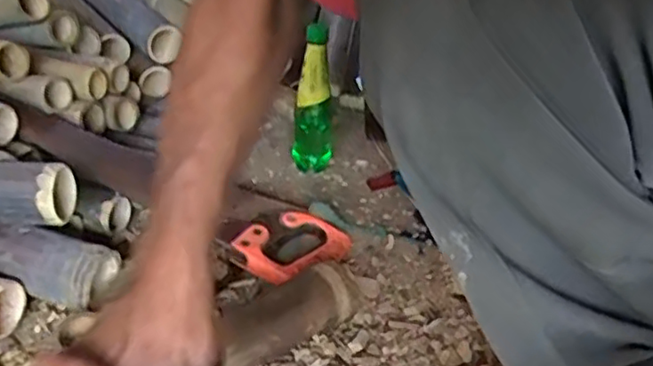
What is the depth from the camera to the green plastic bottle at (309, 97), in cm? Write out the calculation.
Opposite edges: (312, 21), (311, 171)
Real size across the line of sight ≈ 21.6 cm
Size in the image = √((312 - 311)² + (171 - 21)²) = 150 px
Focal length ≈ 640 px
Distance = focal length × real size / size in the image = 640 × 21.6 / 150 = 92.2 cm
